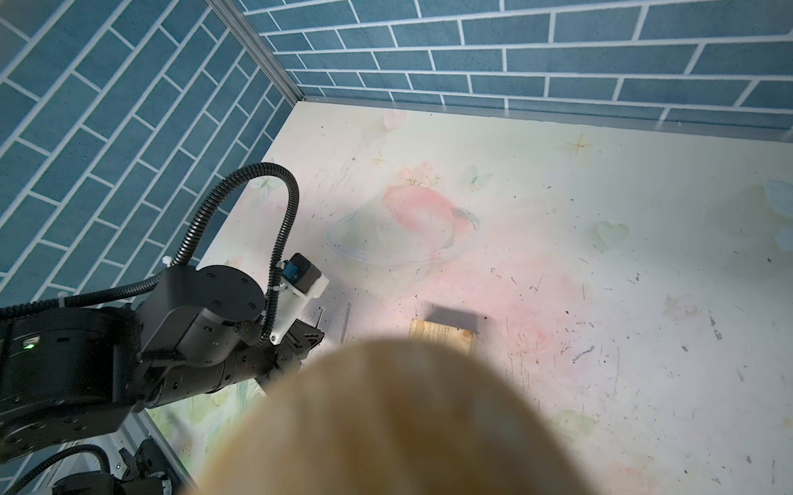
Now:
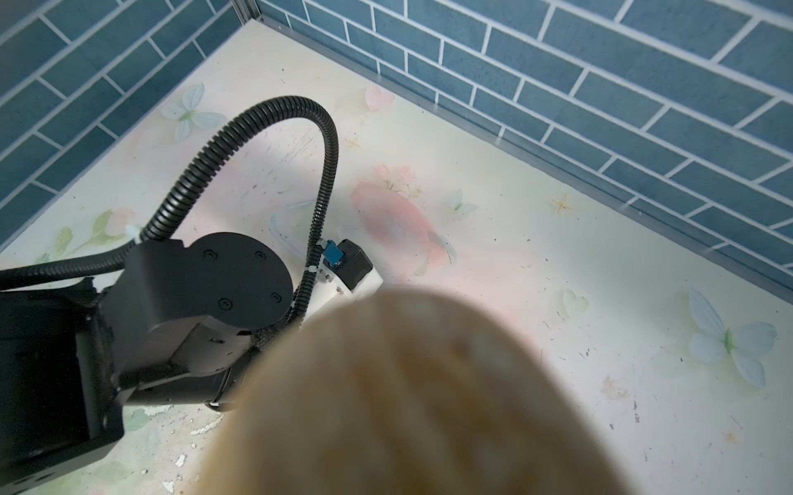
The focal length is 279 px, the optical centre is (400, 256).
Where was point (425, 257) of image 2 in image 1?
[451, 230]
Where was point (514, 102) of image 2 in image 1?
[505, 71]
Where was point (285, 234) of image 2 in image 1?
[338, 243]
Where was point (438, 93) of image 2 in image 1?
[441, 95]
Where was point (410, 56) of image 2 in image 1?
[410, 75]
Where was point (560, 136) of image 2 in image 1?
[559, 83]
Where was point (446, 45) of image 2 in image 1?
[433, 52]
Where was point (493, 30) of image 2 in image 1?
[463, 22]
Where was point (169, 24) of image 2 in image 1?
[248, 126]
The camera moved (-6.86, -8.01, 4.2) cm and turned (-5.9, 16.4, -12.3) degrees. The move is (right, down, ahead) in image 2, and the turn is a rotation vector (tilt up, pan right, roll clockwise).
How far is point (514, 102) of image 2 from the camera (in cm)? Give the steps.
Match in image 1: (505, 71)
Lens distortion: small, but non-square pixels can throw off triangulation
Estimated depth ≈ 40.9 cm
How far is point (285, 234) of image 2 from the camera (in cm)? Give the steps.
Match in image 1: (338, 243)
Lens distortion: small
Corrected for the turn = (338, 243) rotated by (5.9, -16.4, 12.3) degrees = (253, 187)
Parallax in y = 187 − 234 = -47 px
Pixels from centre = 187 − 256 = -69 px
Depth = (focal length × move down − pixels from centre × move ahead) / parallax = (279 × (-8.01) − (-69) × 4.2) / (-47) = (-2234.79 − (-289.8)) / (-47) = -1944.99 / (-47) = 41.4 cm
